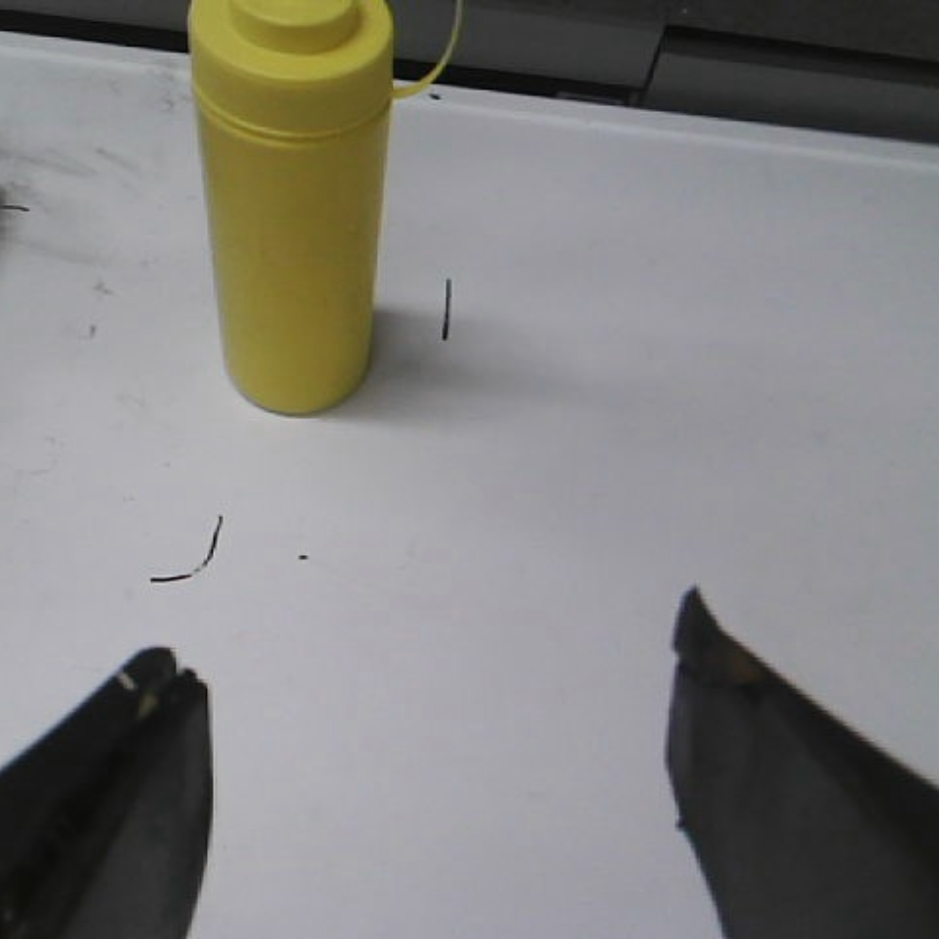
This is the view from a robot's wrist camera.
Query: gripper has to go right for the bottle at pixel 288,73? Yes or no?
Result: no
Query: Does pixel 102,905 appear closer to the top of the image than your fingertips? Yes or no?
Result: no
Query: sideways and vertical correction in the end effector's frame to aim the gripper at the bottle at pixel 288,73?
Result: left by 40 mm / up by 74 mm
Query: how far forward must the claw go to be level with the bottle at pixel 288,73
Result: 193 mm
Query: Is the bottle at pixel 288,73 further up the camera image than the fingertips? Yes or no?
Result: yes
